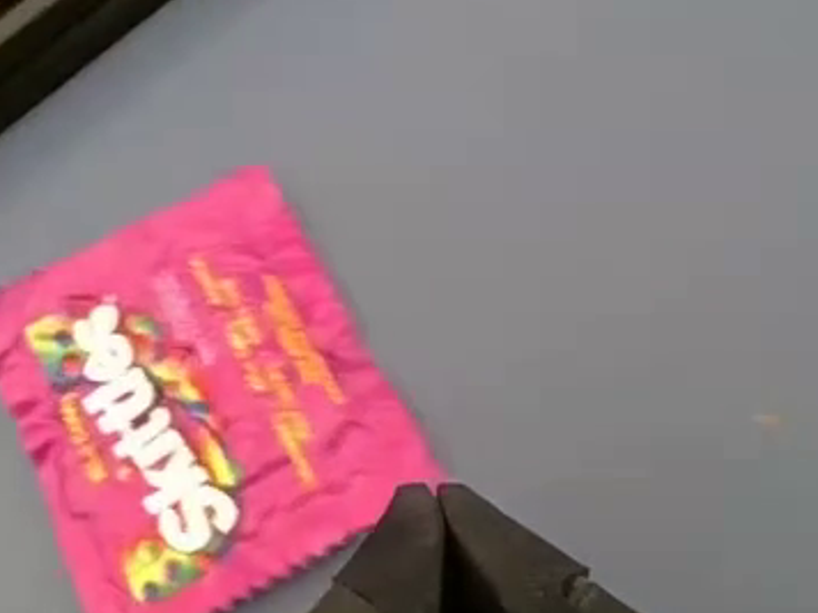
Query: Quick one: is the magenta square packet at (221, 437) under 170 mm wide? Write 1 for yes and 0 for no.
Result: 1
